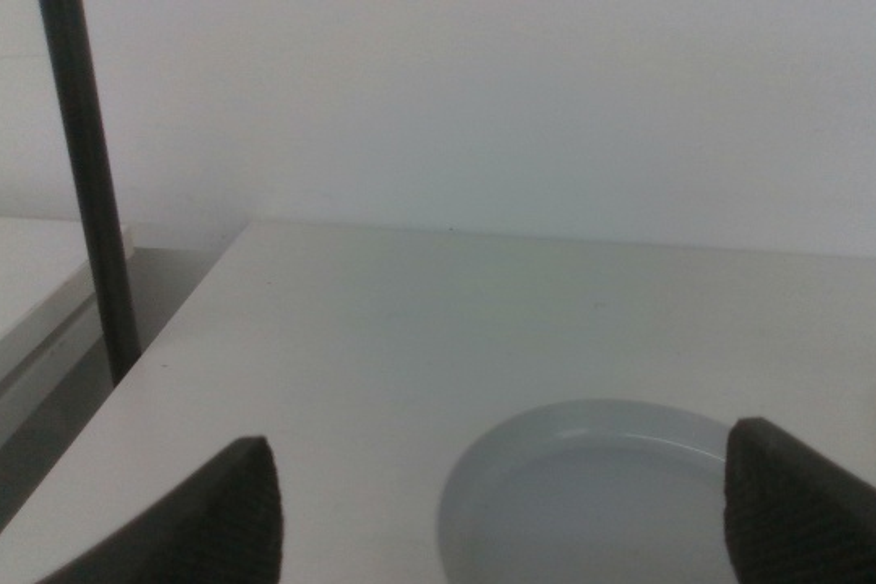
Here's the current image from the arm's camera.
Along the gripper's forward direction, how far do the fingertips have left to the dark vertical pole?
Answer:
29.5 cm
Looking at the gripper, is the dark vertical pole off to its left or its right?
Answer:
left
